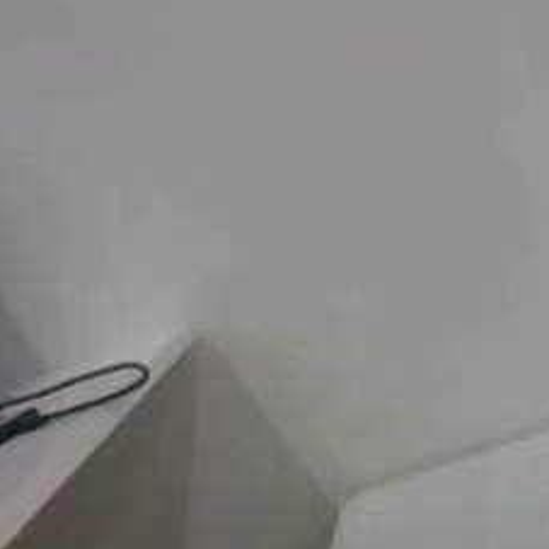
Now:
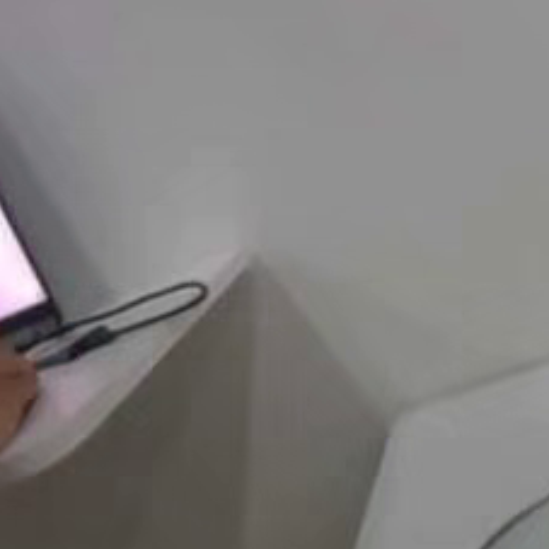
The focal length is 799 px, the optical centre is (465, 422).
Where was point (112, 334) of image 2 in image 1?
[44, 418]
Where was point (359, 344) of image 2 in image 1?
[306, 425]
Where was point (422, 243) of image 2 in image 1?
[373, 323]
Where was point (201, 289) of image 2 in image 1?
[141, 370]
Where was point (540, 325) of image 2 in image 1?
[494, 406]
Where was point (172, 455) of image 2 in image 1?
[104, 540]
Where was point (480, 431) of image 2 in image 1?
[433, 518]
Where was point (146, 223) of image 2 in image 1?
[83, 299]
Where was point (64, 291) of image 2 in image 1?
out of view
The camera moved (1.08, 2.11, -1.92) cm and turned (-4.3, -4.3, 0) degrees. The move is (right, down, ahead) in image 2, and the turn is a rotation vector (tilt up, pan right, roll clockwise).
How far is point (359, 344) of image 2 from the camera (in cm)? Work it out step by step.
In image 1: (306, 425)
Lens distortion: small
With the camera's turn undone = (306, 425) rotated by (4.3, 4.3, 0) degrees = (367, 365)
Disparity in y = 365 - 344 = 21 px
Pixels from centre = 365 - 422 = -57 px
Depth = (focal length * move down - pixels from centre * move ahead) / disparity = (799 * 2.11 - (-57) * (-1.92)) / 21 = (1685.89 - 109.44) / 21 = 1576.45 / 21 = 75.1 cm
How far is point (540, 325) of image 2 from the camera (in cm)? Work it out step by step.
In image 1: (494, 406)
Lens distortion: small
With the camera's turn undone = (494, 406) rotated by (4.3, 4.3, 0) degrees = (555, 346)
Disparity in y = 346 - 325 = 21 px
Pixels from centre = 346 - 422 = -76 px
Depth = (focal length * move down - pixels from centre * move ahead) / disparity = (799 * 2.11 - (-76) * (-1.92)) / 21 = (1685.89 - 145.92) / 21 = 1539.97 / 21 = 73.3 cm
